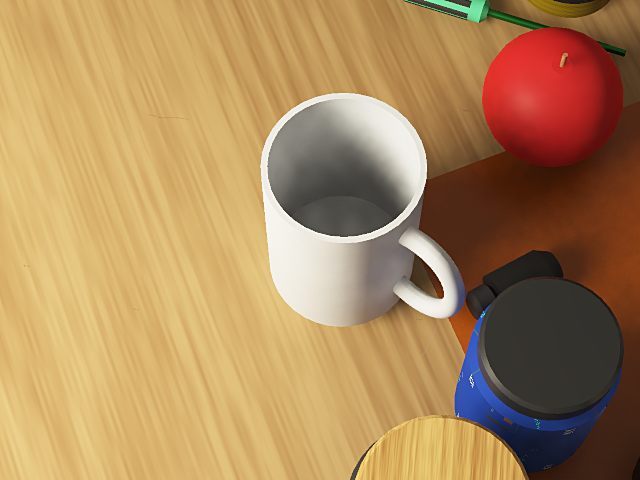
the mug_width (millimetres): 75
the jar at (541, 368)/the mug farther from lens: mug
